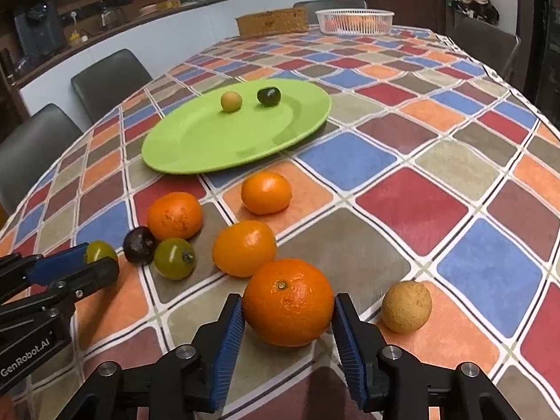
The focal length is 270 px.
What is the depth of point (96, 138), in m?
0.409
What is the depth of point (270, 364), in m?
0.127
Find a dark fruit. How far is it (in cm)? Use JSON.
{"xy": [140, 242], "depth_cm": 17.1}
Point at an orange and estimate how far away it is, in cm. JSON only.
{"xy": [287, 300], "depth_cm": 10.3}
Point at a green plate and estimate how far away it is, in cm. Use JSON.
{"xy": [199, 138], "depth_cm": 29.1}
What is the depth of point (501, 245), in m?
0.148
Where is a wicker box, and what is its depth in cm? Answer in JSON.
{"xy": [285, 21], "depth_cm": 76.1}
